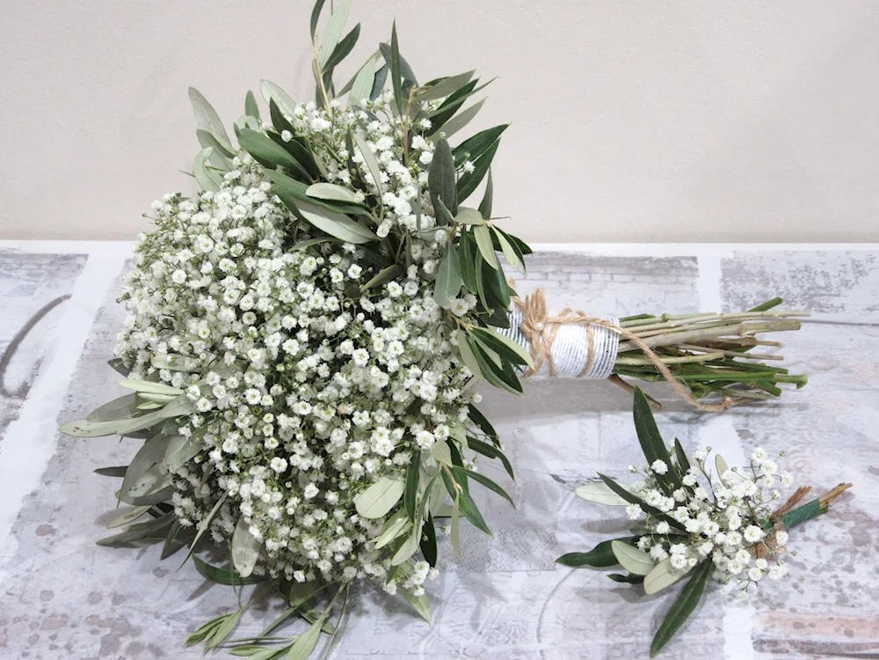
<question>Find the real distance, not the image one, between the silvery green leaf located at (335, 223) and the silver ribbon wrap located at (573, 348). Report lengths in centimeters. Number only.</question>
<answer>17.7</answer>
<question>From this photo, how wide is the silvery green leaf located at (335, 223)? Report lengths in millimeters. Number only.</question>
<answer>11</answer>
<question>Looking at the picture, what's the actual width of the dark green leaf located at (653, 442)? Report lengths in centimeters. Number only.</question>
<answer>1.1</answer>
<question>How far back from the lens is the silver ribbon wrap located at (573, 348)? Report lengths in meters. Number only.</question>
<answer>0.740</answer>
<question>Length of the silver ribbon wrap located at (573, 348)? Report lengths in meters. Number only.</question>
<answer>0.067</answer>
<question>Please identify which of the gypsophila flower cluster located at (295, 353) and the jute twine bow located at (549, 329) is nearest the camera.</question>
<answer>gypsophila flower cluster</answer>
